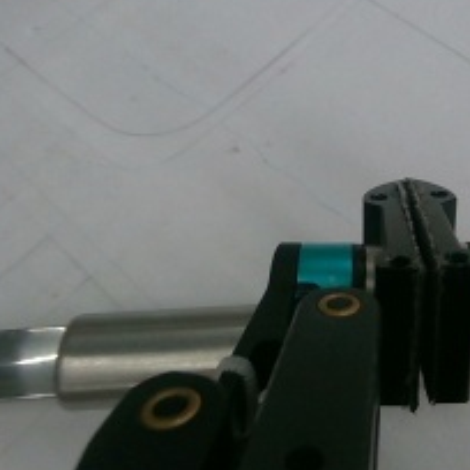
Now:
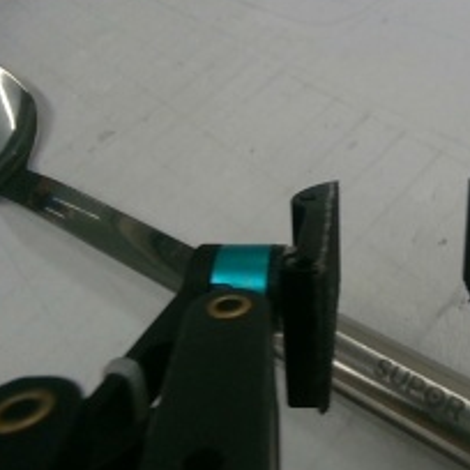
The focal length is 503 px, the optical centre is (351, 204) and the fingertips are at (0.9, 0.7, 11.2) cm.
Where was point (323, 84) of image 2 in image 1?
[116, 279]
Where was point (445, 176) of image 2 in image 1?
out of view
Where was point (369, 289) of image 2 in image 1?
out of view
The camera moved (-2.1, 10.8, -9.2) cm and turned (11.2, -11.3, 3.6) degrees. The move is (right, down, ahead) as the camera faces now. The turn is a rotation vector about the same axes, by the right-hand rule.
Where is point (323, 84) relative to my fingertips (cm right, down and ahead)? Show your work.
Match in image 1: (116, 279)
Lens distortion: small
Corrected for the turn = (116, 279) rotated by (-11.2, 11.3, -3.6) degrees = (228, 387)
Parallax in y = 387 - 84 = 303 px
Pixels from centre = 387 - 204 = 183 px
Depth = (focal length × move down - pixels from centre × move ahead) / parallax = (503 × 10.8 - 183 × (-9.2)) / 303 = (5432.4 - (-1683.6)) / 303 = 7116 / 303 = 23.5 cm
Right of the camera = (x - centre x) × depth / focal length = (323 - 351) × 23.5 / 503 = -1.3 cm
Down from the camera = (y - centre y) × depth / focal length = (84 - 204) × 23.5 / 503 = -5.6 cm
From the fingertips = (right, down, depth) - fingertips = (-1.3, -5.6, 23.5) - (0.9, 0.7, 11.2) = (-2.2, -6.3, 12.3) cm
Is that point where the fingertips would close? no
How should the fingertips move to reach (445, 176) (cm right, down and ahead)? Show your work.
Match in image 1: out of view, so can't triangulate
Estimated depth ≈ 18.6 cm
Right of the camera = (x - centre x) × depth / focal length = (445 - 351) × 18.6 / 503 = 3.5 cm
Down from the camera = (y - centre y) × depth / focal length = (176 - 204) × 18.6 / 503 = -1.0 cm
From the fingertips = (right, down, depth) - fingertips = (3.5, -1.0, 18.6) - (0.9, 0.7, 11.2) = (2.6, -1.7, 7.4) cm
Is that point where the fingertips would close? no
